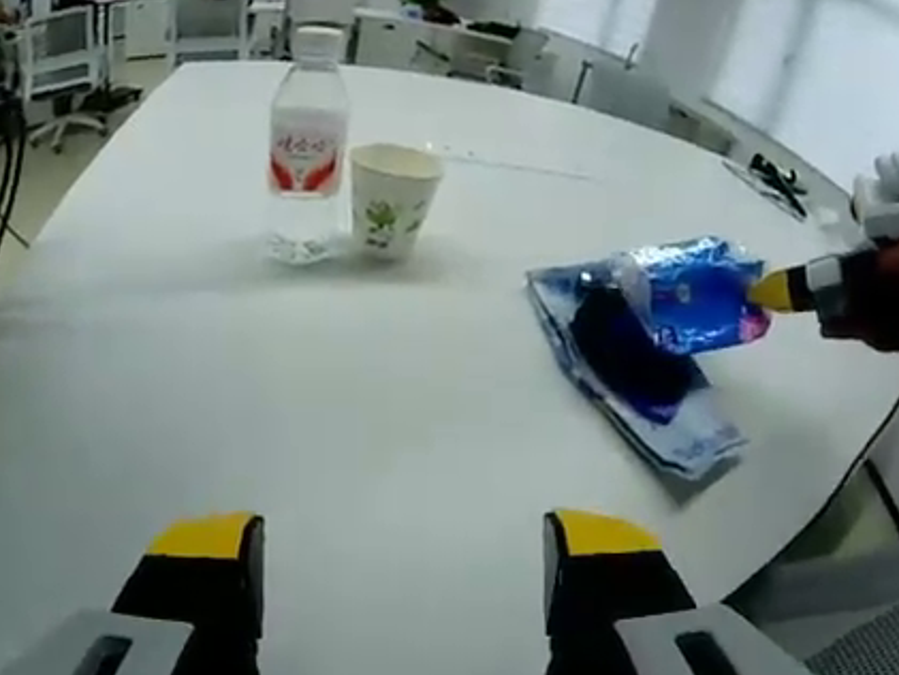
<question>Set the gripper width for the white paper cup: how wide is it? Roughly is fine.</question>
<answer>From the image, the width of the white paper cup is estimated at 60 mm.</answer>
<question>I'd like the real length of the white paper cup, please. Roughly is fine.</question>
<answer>At its longest, the white paper cup measures roughly 94 mm.</answer>
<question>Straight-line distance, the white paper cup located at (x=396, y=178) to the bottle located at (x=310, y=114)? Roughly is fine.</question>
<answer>The 3D distance between the white paper cup located at (x=396, y=178) and the bottle located at (x=310, y=114) comes to 78 mm.</answer>
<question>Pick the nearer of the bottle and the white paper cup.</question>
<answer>For the bottle versus the white paper cup, closer to the camera is the bottle.</answer>
